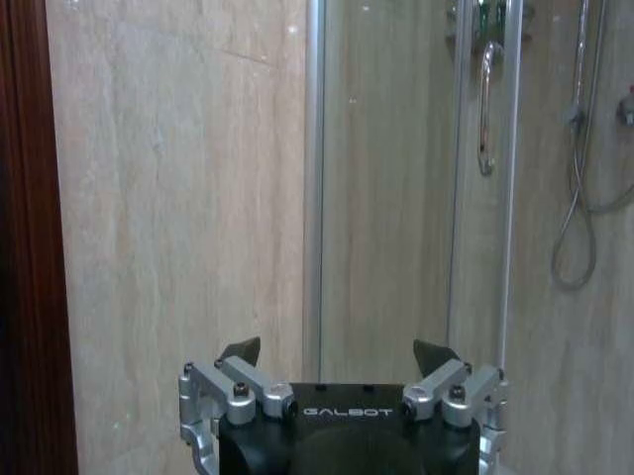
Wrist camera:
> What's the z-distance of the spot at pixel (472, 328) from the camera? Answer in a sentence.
The estimated depth of the spot at pixel (472, 328) from the camera is 55.6cm.
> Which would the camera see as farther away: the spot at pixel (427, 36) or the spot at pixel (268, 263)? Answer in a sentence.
From the camera's viewpoint, the farther of the spot at pixel (427, 36) and the spot at pixel (268, 263) is the spot at pixel (268, 263).
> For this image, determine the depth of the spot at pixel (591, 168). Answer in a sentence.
The spot at pixel (591, 168) sits 104.8cm from the camera.
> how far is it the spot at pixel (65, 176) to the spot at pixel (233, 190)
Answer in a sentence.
The 3D distance between the spot at pixel (65, 176) and the spot at pixel (233, 190) comes to 28.5cm.
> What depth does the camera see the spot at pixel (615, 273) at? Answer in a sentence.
The distance from the camera to the spot at pixel (615, 273) is 101.0cm.
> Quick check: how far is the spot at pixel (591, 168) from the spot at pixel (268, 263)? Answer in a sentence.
A string stretched from the spot at pixel (591, 168) to the spot at pixel (268, 263) would measure 107.0cm.
